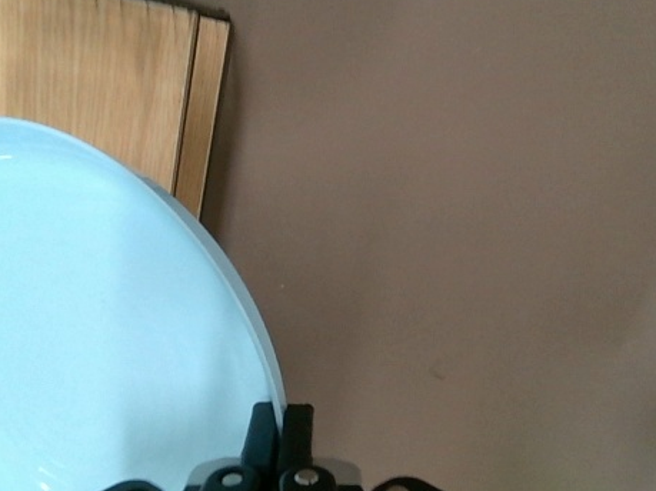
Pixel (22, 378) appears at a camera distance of 19.3 cm.
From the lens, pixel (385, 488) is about 11.3 cm away.
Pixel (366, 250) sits 48.9 cm from the camera.
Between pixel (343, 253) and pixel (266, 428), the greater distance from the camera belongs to pixel (343, 253).
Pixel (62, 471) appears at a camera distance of 18.8 cm.
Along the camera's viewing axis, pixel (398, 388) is 54.5 cm out.
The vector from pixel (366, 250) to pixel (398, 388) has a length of 15.1 cm.
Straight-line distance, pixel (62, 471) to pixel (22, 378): 3.5 cm.
